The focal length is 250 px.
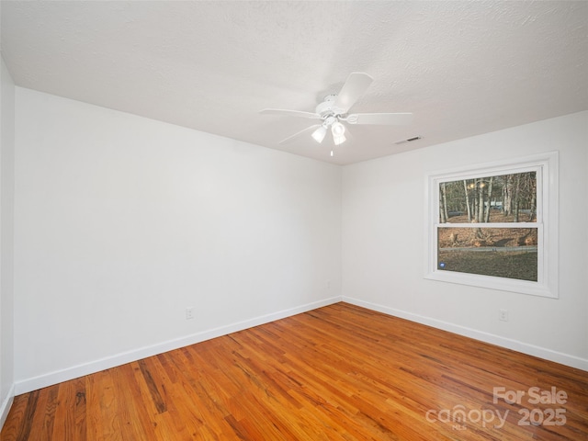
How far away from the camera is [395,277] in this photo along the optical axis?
3.81 m

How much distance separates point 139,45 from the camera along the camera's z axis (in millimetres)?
1565

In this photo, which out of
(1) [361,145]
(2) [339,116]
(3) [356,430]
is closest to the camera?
(3) [356,430]

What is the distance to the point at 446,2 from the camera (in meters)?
1.25

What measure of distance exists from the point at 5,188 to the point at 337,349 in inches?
125

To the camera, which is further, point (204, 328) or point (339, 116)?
point (204, 328)

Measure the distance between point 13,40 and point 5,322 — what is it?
6.11 ft

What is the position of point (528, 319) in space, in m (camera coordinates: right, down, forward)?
(2.50, 1.05, 2.69)

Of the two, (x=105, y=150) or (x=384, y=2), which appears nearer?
(x=384, y=2)

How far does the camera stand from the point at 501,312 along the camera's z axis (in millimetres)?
2865

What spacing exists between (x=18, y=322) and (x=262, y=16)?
2.86m

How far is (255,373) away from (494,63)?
3.06 meters

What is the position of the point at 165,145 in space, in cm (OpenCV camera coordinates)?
(-139, -81, 274)

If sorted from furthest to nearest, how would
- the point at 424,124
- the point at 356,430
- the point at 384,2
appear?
the point at 424,124 → the point at 356,430 → the point at 384,2

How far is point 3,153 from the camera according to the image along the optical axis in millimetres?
1720

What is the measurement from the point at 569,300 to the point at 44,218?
4.86m

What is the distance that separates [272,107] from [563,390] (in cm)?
345

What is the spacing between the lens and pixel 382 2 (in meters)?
1.25

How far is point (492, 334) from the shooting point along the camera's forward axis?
2.91m

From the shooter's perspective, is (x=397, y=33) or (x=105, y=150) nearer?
(x=397, y=33)

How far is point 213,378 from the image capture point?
2.25m

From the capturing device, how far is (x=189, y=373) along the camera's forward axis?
7.59 ft

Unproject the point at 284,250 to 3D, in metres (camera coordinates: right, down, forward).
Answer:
(-0.14, 0.45, 3.76)
